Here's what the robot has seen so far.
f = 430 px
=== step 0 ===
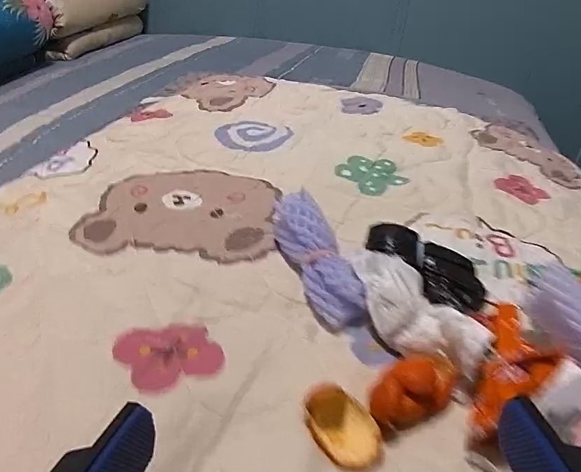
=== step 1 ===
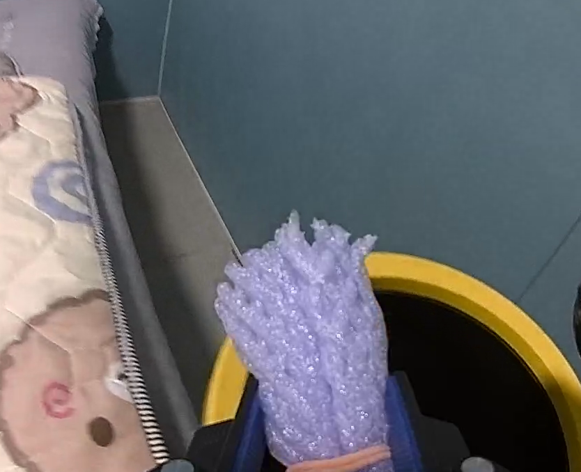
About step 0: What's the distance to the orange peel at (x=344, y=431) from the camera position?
roughly 10 inches
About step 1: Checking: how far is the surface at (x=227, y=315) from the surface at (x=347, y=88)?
roughly 21 inches
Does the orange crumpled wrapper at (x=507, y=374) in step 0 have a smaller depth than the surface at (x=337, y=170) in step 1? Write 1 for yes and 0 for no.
1
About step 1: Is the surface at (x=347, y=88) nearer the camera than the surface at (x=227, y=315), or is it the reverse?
the surface at (x=227, y=315)
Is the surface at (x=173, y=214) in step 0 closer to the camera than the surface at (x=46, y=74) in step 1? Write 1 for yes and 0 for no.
1
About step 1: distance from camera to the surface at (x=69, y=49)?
roughly 28 inches
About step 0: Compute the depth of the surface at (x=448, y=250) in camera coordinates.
roughly 15 inches
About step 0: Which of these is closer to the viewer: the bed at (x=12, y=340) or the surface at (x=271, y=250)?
the bed at (x=12, y=340)
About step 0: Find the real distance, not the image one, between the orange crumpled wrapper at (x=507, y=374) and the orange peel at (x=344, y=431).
roughly 4 inches
